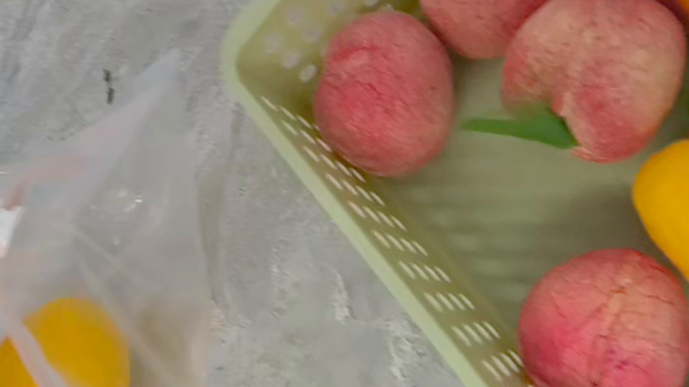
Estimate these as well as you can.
[INFO] width (the orange-red peach at (384, 92)): 0.06 m.
[INFO] the orange-red peach at (384, 92) range from camera: 0.28 m.
